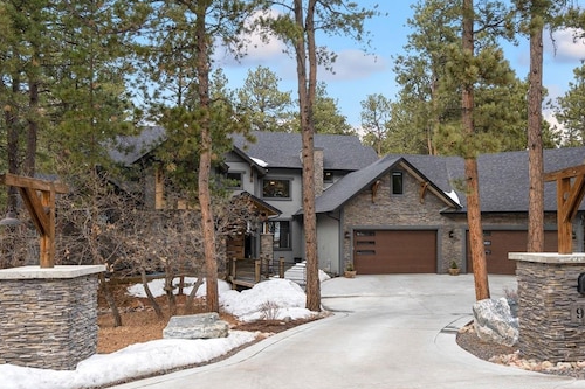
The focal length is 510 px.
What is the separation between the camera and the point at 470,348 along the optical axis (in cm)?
868

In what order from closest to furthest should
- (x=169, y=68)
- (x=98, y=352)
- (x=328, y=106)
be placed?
(x=98, y=352) < (x=169, y=68) < (x=328, y=106)

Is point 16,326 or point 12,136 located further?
point 12,136

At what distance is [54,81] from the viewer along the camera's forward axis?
1572 centimetres

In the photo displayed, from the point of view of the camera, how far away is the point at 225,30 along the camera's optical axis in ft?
42.2

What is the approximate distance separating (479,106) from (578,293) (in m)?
5.19

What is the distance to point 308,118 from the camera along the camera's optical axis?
13.5 meters

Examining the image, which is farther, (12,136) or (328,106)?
(328,106)

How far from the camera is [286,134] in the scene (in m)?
29.0

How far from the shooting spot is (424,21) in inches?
1357

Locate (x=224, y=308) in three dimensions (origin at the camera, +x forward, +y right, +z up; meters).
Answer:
(15.67, -2.10, -3.53)

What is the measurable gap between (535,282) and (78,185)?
474 inches

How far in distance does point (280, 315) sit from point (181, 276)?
4.65 metres

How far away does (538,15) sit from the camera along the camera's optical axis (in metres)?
10.3

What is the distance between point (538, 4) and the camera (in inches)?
418

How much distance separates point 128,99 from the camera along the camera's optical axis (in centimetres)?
1418

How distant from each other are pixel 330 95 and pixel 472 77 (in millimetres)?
38890

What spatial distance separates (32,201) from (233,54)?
7.03m

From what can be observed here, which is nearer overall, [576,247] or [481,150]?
[481,150]

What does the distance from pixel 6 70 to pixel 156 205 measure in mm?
8252

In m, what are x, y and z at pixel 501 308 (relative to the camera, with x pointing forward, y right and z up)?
(9.32, 3.92, -2.15)

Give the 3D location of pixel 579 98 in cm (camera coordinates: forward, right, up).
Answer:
(2811, 1627, 543)

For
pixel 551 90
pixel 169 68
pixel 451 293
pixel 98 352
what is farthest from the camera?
pixel 551 90
